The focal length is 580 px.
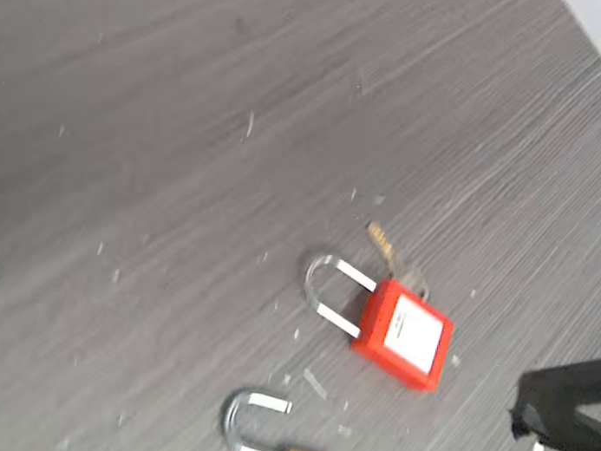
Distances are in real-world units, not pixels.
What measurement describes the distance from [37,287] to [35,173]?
5.1cm

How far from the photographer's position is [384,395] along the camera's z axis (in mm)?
323

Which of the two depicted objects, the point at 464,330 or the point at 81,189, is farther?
the point at 464,330

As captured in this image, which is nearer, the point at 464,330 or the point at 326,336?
the point at 326,336

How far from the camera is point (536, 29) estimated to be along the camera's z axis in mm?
472

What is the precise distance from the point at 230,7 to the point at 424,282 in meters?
0.20

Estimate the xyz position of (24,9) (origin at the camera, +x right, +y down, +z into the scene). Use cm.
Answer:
(-14.3, -10.5, 28.8)

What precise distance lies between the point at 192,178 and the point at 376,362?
13.5cm

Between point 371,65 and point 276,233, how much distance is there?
137 millimetres

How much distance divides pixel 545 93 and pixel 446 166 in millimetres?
128

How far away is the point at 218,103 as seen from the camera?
32.5cm

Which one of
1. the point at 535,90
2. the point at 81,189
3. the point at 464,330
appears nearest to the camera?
the point at 81,189

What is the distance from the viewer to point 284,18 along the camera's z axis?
0.36 meters

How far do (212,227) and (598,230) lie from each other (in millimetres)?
296

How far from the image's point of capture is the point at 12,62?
0.912 ft

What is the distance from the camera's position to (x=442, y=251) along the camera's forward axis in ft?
1.21

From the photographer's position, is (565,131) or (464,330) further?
(565,131)

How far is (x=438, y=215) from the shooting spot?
0.37 m

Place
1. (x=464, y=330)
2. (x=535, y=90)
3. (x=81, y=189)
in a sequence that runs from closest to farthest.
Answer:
(x=81, y=189), (x=464, y=330), (x=535, y=90)

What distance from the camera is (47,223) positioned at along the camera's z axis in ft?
0.88

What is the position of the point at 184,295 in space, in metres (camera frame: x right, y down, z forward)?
(-0.058, 0.031, 0.287)

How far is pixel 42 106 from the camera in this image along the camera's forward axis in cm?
28.0

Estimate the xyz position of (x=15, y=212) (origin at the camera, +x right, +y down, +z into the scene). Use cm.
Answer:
(-13.2, -0.6, 26.2)
